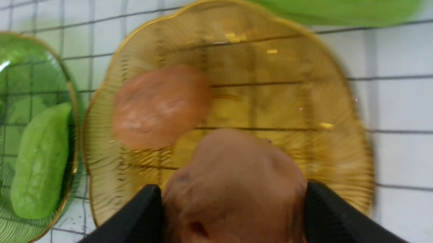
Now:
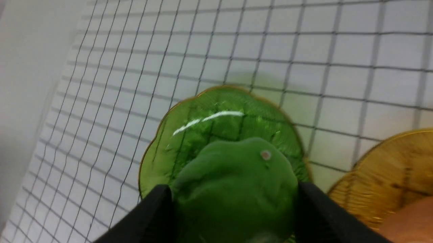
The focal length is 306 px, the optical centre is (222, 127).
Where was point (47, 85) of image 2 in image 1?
out of view
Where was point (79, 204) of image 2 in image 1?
out of view
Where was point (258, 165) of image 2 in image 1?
moved
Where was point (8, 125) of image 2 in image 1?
out of view
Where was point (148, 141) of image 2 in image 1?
out of view
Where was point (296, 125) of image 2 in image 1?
[77, 57]
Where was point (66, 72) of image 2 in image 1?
out of view
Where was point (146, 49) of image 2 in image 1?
out of view
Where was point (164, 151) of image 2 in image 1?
out of view
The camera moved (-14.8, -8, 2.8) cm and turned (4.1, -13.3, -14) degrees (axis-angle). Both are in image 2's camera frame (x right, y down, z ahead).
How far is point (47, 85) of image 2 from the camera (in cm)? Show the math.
In image 1: out of view, so can't triangulate
Depth by eye ≈ 72.5 cm
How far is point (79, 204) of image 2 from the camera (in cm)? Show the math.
In image 1: out of view, so can't triangulate
Depth by eye ≈ 55.8 cm
